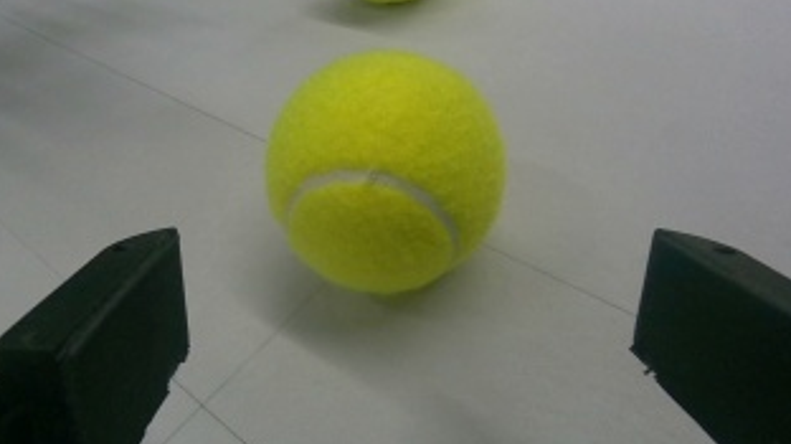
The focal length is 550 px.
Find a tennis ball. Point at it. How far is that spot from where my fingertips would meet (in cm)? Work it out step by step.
Where the fingertips would meet: pixel (402, 262), depth ≈ 11.2 cm
Tennis ball: pixel (384, 148), depth ≈ 12.7 cm
Forward = object depth − fingertip depth = 12.7 − 11.2 = 1.5 cm
Right of the fingertips ≈ -0.3 cm
Down from the fingertips ≈ -2.5 cm
Total distance = √(forward² + right² + down²) = √(1.5² + (-0.3)² + (-2.5)²) = 2.9 cm
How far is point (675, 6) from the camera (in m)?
0.267
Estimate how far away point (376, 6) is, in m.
0.303
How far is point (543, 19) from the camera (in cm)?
27.2
